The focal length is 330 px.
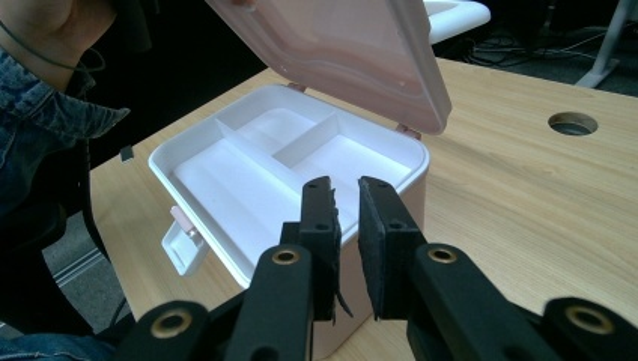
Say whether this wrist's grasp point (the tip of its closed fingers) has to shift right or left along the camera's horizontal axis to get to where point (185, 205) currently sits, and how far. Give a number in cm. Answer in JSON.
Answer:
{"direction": "left", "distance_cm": 10.7}

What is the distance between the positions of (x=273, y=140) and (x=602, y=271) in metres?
0.311

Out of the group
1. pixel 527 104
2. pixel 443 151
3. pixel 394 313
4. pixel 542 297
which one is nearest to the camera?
pixel 394 313

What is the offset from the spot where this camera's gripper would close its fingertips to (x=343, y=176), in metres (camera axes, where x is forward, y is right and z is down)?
(0.154, 0.012, -0.009)

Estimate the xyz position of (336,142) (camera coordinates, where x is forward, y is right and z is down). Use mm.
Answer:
(300, 16, -35)

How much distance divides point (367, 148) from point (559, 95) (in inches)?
13.49

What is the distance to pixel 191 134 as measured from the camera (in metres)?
0.326

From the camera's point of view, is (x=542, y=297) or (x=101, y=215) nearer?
(x=542, y=297)

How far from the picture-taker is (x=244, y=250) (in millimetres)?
235

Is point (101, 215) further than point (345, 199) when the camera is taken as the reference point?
Yes

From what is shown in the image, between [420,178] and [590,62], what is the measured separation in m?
1.877

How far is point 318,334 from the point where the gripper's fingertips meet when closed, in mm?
166

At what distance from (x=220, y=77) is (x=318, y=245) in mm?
1024

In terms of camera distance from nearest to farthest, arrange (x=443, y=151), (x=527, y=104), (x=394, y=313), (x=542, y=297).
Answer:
(x=394, y=313), (x=542, y=297), (x=443, y=151), (x=527, y=104)

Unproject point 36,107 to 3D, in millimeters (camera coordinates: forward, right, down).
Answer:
(300, -260, -67)

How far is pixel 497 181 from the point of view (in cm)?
36.5

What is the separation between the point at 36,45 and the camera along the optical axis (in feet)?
0.916

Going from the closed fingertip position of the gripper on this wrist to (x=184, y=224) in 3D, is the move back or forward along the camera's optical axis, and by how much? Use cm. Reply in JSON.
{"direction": "forward", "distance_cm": 12.1}

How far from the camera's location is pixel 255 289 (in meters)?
0.060

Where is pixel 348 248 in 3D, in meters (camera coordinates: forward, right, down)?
(0.206, 0.019, 0.043)

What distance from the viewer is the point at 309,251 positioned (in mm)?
71

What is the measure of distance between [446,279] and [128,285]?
1.319 feet

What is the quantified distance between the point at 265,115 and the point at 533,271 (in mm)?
299

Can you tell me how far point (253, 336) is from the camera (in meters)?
0.050

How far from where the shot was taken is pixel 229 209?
0.269 metres

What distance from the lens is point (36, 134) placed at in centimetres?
31.9
